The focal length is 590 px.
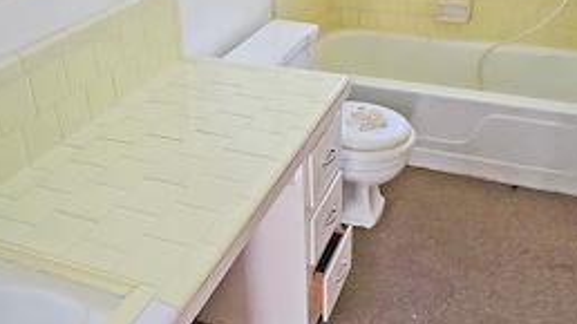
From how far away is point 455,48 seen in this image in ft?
10.4

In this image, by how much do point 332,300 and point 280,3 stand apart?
133cm

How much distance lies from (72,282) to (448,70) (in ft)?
8.57

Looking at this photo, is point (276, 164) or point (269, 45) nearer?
point (276, 164)

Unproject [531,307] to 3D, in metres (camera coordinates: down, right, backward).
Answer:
(0.47, 0.80, -2.06)

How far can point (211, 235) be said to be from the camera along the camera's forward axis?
3.63ft

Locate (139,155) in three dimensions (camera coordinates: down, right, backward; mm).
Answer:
(-21, -346, -1354)

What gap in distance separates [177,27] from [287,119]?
55 centimetres

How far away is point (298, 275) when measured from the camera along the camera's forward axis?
1727 millimetres

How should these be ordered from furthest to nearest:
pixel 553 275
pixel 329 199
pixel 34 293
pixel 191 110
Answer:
pixel 553 275 → pixel 329 199 → pixel 191 110 → pixel 34 293

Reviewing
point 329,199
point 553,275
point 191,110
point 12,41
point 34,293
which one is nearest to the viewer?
point 34,293

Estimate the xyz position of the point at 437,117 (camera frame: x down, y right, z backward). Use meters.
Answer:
(-0.21, 0.66, -2.63)

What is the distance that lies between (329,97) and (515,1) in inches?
73.0

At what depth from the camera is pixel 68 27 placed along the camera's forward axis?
54.2 inches

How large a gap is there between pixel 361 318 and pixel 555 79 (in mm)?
1773

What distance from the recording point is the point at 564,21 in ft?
9.64

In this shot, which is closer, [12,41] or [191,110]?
[12,41]

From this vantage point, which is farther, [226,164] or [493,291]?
[493,291]

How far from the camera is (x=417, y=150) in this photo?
109 inches

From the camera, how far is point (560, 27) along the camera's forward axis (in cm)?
296

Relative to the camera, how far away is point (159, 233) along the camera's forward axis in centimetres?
112

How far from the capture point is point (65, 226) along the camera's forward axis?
114 cm

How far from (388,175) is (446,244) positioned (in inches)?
13.6
